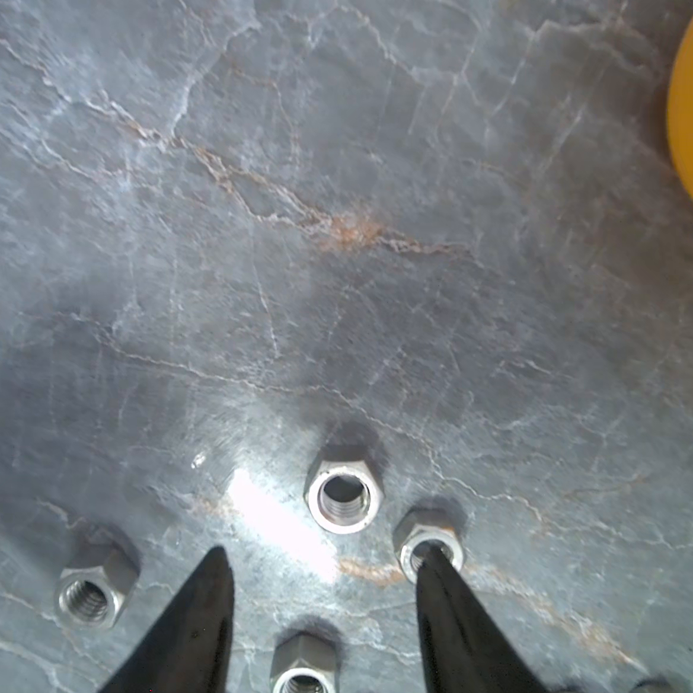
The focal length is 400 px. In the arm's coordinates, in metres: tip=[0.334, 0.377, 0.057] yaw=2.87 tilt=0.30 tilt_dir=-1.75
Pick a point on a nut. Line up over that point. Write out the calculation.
Nut: pixel (303, 673)
Going straight down, the gripper lands at: (325, 489)
Offset right in the picture: about -0.009 m
Offset up in the picture: about -0.070 m
Picture right, in the arm's axes = (cos(yaw), sin(yaw)) = (cos(2.87), sin(2.87)) = (-0.963, 0.268)
Picture up, in the arm's axes = (-sin(yaw), cos(yaw)) = (-0.268, -0.963)
Move = offset right * picture right + offset up * picture up = -0.009 * (-0.963, 0.268) + (-0.070) * (-0.268, -0.963) = (0.027, 0.065) m
New position = tip + move = (0.334, 0.377) + (0.027, 0.065) = (0.361, 0.442) m
Distance to move = sqrt(0.027^2 + 0.065^2) = 0.070 m
Lined up before the move (within 0.02 m)? 0.070 >= 0.02, so no
